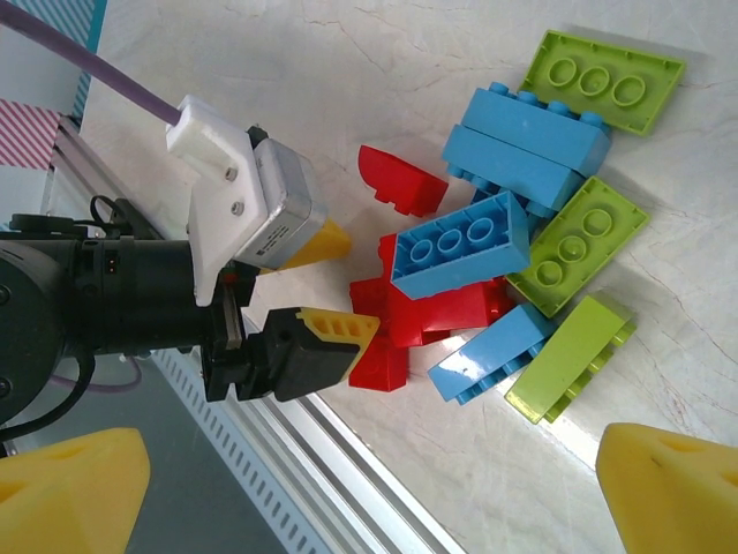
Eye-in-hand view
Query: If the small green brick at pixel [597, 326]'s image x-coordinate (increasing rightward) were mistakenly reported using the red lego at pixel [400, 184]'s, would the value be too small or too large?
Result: too small
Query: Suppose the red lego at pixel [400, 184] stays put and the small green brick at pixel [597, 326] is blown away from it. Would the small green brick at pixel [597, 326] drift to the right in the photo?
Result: yes
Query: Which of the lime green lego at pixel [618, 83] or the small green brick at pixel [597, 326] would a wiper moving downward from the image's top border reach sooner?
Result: the lime green lego
